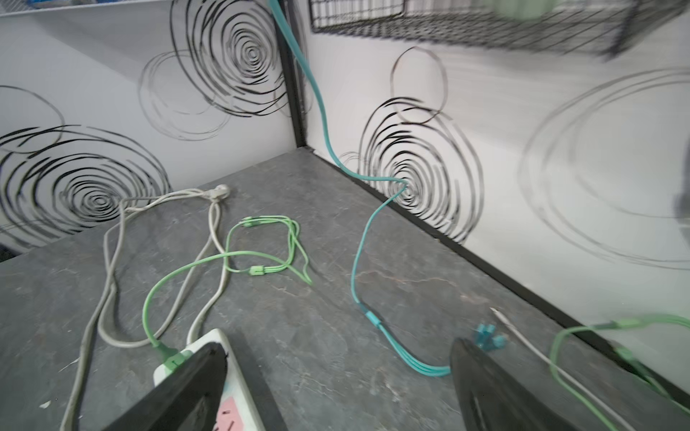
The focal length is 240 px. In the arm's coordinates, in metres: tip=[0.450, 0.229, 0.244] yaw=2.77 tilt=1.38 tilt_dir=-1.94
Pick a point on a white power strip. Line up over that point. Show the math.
White power strip: pixel (238, 416)
Spot straight below the gripper: below the image
Offset right in the image ≈ -0.107 m
Offset up in the image ≈ 0.031 m
Image right, in the arm's axes = (cos(yaw), sin(yaw)) = (cos(2.77), sin(2.77)) = (-0.932, 0.363)
Image up, in the arm's axes = (-sin(yaw), cos(yaw)) = (-0.363, -0.932)
Move = offset right · image right + offset up · image up = -0.107 · (-0.932, 0.363) + 0.031 · (-0.363, -0.932) = (0.088, -0.068) m
Target = tip + move = (0.450, 0.229) + (0.088, -0.068) = (0.538, 0.161) m
Length of the move = √(0.088² + (-0.068)²) = 0.111 m
Lined up already (within 0.02 m)? 0.111 ≥ 0.02, so no
